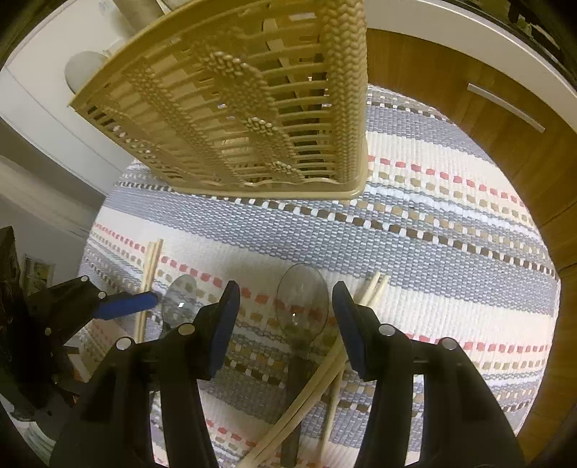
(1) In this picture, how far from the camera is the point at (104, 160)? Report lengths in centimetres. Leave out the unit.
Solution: 34.4
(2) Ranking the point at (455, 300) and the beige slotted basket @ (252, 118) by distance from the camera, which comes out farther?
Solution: point at (455, 300)
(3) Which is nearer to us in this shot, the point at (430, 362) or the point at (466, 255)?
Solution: point at (430, 362)
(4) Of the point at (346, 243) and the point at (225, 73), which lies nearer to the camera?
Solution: point at (225, 73)
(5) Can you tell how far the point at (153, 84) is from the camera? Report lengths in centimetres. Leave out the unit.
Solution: 6.8
